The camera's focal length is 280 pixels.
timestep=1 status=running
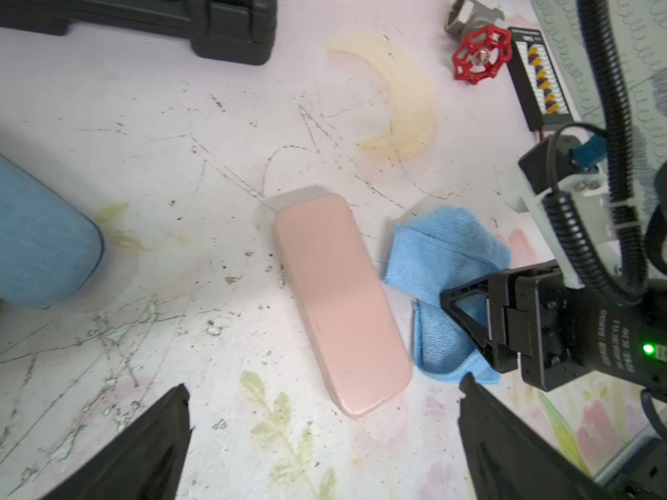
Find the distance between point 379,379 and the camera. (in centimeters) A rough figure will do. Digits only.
22

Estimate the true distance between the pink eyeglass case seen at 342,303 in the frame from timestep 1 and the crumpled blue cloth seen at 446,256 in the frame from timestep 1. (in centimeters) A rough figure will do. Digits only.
12

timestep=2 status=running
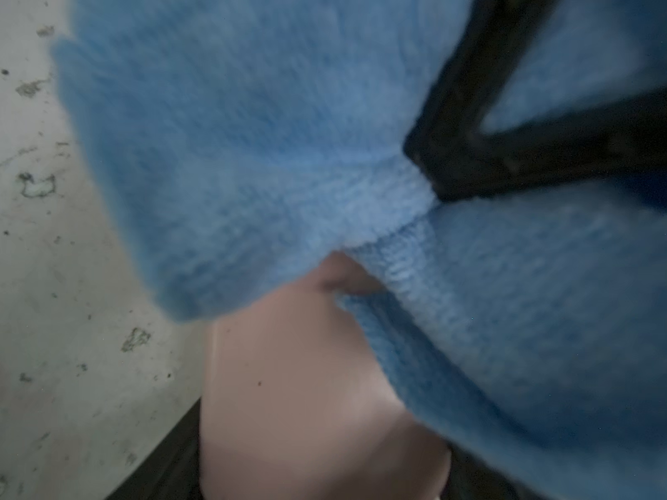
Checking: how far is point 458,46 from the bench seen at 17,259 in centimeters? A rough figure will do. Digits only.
15

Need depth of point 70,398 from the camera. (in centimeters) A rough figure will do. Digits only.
9

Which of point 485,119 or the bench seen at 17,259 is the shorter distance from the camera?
point 485,119

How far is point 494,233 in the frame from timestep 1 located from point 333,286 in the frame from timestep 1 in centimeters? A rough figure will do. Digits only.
22

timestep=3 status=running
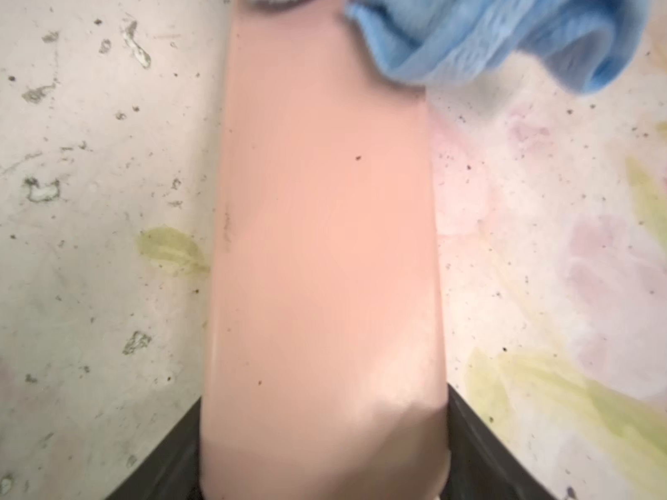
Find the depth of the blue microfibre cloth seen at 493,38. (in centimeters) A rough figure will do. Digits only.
8

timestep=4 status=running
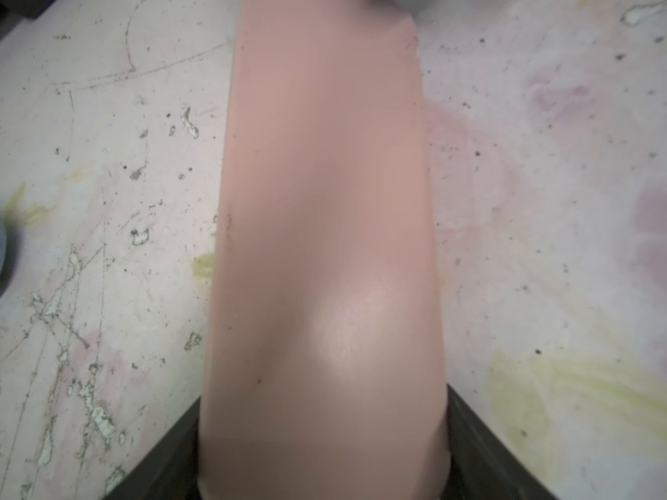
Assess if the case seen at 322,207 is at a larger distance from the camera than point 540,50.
No

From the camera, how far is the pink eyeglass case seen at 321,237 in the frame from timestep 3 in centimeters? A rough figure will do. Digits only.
9

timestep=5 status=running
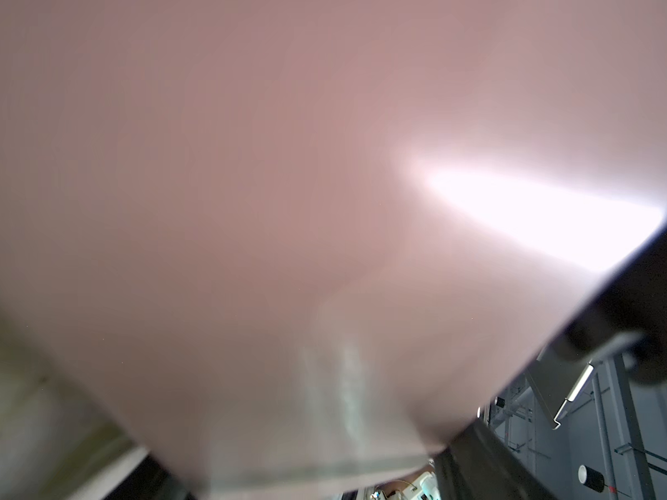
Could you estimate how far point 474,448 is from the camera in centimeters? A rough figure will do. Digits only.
8

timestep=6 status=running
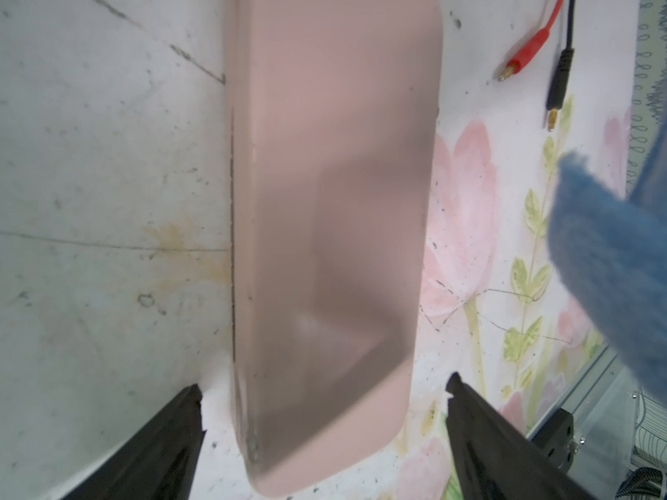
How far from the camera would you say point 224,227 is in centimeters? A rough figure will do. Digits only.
10

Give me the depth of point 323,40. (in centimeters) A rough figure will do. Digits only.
8

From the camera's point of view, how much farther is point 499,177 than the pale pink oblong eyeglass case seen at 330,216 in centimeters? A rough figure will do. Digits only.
8

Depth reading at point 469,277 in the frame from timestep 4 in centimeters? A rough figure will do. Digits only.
11

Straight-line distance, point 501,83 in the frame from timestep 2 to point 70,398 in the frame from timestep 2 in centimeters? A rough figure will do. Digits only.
14

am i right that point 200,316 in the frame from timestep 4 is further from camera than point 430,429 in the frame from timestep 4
Yes

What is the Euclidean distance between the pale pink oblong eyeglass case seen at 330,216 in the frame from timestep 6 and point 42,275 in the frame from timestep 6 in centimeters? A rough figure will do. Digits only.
8

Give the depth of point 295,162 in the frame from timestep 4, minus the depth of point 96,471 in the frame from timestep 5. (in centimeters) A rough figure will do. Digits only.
3

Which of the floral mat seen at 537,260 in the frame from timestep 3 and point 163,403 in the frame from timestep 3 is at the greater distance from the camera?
floral mat seen at 537,260 in the frame from timestep 3

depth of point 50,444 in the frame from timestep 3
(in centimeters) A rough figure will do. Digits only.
9

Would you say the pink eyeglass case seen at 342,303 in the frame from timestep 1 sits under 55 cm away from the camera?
Yes

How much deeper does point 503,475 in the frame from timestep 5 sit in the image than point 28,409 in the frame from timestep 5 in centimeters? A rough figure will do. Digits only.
2

